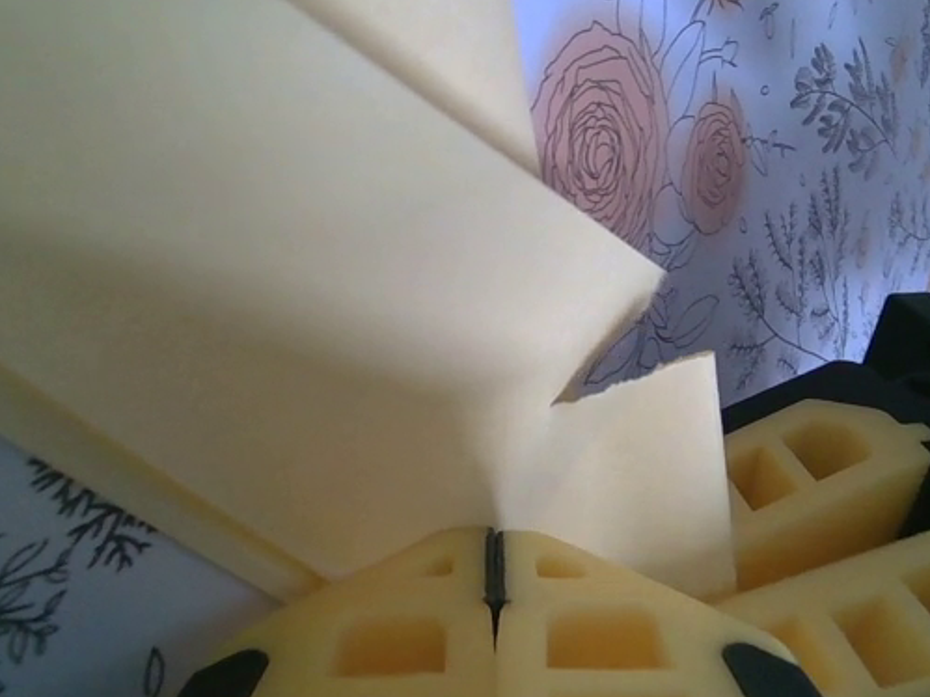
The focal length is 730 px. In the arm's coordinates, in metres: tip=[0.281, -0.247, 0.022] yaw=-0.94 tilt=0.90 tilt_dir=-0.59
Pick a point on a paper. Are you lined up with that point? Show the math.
Paper: at (168, 211)
Going straight down, the gripper lands at: (448, 547)
Gap right in the picture ≈ -0.036 m
Gap up in the picture ≈ 0.047 m
Picture right, in the arm's axes = (cos(yaw), sin(yaw)) = (cos(-0.94), sin(-0.94)) = (0.590, -0.808)
Picture up, in the arm's axes = (-sin(yaw), cos(yaw)) = (0.808, 0.590)
Move = gap right * picture right + gap up * picture up = -0.036 * (0.590, -0.808) + 0.047 * (0.808, 0.590) = (0.017, 0.057) m
New position = tip + move = (0.281, -0.247) + (0.017, 0.057) = (0.298, -0.190) m
Length of the move = sqrt(0.017^2 + 0.057^2) = 0.059 m
Lined up (within 0.02 m)? 0.059 >= 0.02, so no
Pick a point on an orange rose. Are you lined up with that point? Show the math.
Orange rose: at (711, 177)
Going straight down, the gripper lands at: (448, 547)
Gap right in the picture ≈ 0.075 m
Gap up in the picture ≈ 0.049 m
Picture right, in the arm's axes = (cos(yaw), sin(yaw)) = (cos(-0.94), sin(-0.94)) = (0.590, -0.808)
Picture up, in the arm's axes = (-sin(yaw), cos(yaw)) = (0.808, 0.590)
Move = gap right * picture right + gap up * picture up = 0.075 * (0.590, -0.808) + 0.049 * (0.808, 0.590) = (0.084, -0.032) m
New position = tip + move = (0.281, -0.247) + (0.084, -0.032) = (0.365, -0.279) m
Length of the move = sqrt(0.084^2 + (-0.032)^2) = 0.090 m
Lined up (within 0.02 m)? 0.090 >= 0.02, so no
